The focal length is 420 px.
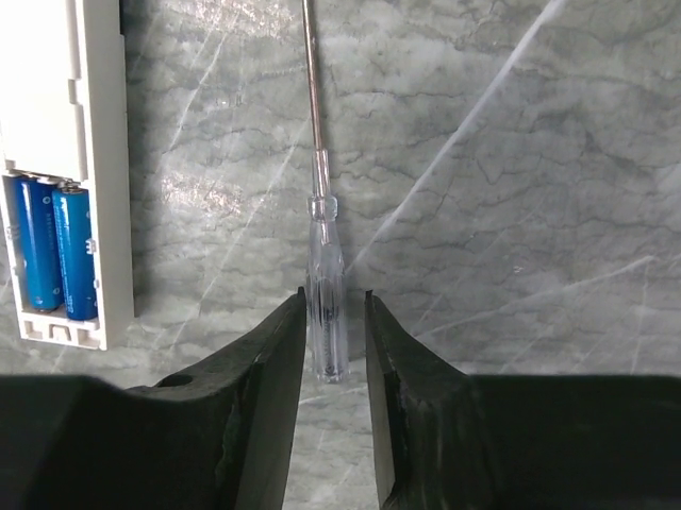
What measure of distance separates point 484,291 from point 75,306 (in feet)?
0.458

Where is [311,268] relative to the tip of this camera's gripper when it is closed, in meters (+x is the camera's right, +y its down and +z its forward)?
(-0.008, -0.013, 0.001)

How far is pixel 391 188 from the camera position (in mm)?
140

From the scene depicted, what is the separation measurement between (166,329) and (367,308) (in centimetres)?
8.4

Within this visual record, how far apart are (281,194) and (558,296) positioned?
107 mm

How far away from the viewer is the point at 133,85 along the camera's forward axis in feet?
0.425

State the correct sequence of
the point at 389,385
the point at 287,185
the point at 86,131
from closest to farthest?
the point at 389,385 < the point at 86,131 < the point at 287,185

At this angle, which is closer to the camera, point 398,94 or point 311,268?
point 398,94

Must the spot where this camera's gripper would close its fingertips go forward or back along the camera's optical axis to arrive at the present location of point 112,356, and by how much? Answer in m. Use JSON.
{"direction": "forward", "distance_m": 0.020}

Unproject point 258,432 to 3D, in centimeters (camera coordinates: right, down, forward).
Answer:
(-1.7, 3.5, 8.0)

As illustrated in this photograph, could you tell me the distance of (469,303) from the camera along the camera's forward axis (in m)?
0.155

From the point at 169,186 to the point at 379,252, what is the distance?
0.247 ft

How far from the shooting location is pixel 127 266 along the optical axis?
0.146 metres

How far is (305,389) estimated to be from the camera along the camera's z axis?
0.172 metres

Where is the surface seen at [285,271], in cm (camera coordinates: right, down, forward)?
(-2.3, 0.7, 15.2)

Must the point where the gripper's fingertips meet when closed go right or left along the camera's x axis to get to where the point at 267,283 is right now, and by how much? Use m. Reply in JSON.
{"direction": "left", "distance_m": 0.024}

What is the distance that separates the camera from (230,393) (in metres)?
0.065

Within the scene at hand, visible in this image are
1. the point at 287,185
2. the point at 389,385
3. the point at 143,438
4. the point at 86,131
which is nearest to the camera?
the point at 143,438

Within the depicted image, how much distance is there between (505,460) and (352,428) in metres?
0.161

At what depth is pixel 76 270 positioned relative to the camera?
129 millimetres

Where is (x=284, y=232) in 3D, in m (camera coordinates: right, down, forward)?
(-0.022, -0.007, 0.147)

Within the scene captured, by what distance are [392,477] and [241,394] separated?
1.11 inches

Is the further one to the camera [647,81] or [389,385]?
[647,81]

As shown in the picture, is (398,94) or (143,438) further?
(398,94)

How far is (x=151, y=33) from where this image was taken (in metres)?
0.124

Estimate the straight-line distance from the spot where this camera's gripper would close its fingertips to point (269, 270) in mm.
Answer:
26

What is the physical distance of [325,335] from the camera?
15.7 centimetres
